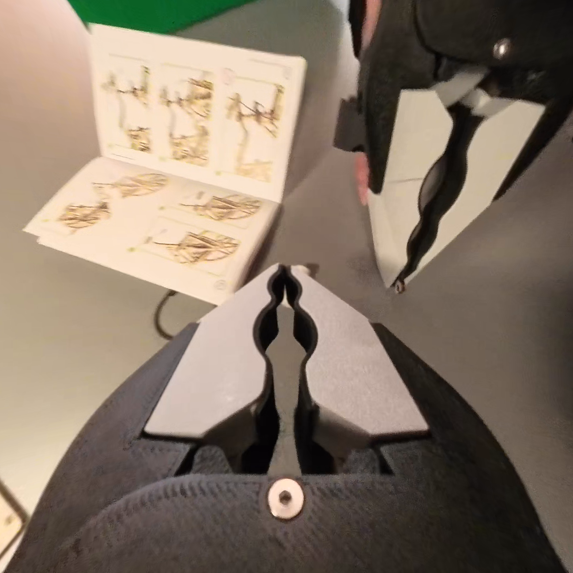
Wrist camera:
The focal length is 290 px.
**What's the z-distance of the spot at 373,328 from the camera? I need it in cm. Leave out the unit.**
9.3

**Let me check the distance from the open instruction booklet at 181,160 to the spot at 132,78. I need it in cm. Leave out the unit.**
6.2

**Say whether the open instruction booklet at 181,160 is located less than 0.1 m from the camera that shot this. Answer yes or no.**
No

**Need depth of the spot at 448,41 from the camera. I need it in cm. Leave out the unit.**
10.7

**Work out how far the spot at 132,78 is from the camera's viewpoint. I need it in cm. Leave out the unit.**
22.1

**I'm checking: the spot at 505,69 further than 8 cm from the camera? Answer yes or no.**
Yes

